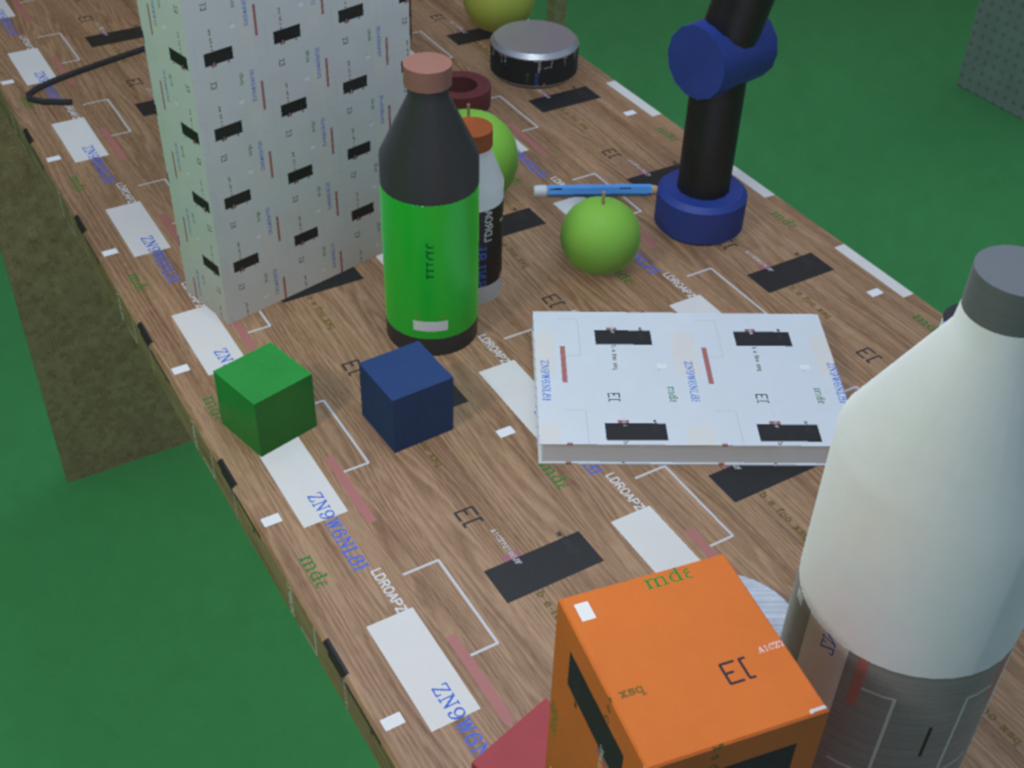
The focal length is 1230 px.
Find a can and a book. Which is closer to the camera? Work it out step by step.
Can: at (534, 54), depth ≈ 114.5 cm
Book: at (683, 389), depth ≈ 80.6 cm
Depths: 80.6 < 114.5
Answer: book
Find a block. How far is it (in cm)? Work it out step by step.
Position in the image: (407, 396)
Endpoints: (391, 351), (423, 440)
Size in the image = √((423 − 391)² + (440 − 351)²) = 95 px
True size ≈ 6.0 cm
Distance from the camera = focal length × true size / size in the image = 1230 × 6.0 / 95 = 77.7 cm
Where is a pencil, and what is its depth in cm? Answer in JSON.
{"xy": [593, 190], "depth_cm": 101.4}
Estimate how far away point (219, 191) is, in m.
0.809
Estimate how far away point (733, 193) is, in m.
0.963
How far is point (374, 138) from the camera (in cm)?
88.3
